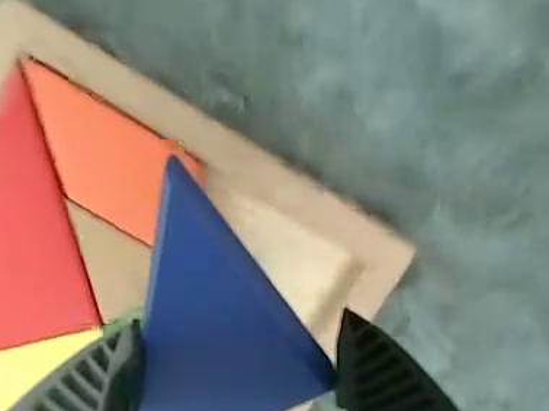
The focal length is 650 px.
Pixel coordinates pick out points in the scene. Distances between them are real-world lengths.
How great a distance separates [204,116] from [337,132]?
37 mm

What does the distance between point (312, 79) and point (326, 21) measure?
15 millimetres

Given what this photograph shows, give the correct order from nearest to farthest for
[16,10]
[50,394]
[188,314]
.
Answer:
1. [50,394]
2. [188,314]
3. [16,10]

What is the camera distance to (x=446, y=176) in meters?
0.182

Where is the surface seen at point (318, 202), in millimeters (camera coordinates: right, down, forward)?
(11, -1, 171)

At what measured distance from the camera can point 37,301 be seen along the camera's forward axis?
169 mm

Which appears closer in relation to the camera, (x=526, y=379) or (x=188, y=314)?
(x=188, y=314)

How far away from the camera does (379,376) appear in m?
0.109

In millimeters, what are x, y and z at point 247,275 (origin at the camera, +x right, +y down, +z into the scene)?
(-5, 13, 118)

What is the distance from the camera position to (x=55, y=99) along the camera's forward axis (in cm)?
16.1

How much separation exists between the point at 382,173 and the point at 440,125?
1.9cm

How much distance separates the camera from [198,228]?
11.7 cm

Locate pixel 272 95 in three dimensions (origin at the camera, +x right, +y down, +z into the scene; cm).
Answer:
(-0.1, -2.9, 17.7)

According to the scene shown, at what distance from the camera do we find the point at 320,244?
7.14 inches

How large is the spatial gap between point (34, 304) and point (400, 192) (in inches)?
4.07

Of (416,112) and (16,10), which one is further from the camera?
(416,112)

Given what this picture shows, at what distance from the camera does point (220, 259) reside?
0.386ft

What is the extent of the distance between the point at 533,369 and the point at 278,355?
0.351 feet

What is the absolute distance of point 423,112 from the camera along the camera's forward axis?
0.179 meters

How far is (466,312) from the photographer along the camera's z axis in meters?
0.190

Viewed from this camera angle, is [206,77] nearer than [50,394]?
No

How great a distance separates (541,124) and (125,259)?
11.5 centimetres

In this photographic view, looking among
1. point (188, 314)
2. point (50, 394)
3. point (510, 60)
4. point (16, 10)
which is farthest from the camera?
point (510, 60)
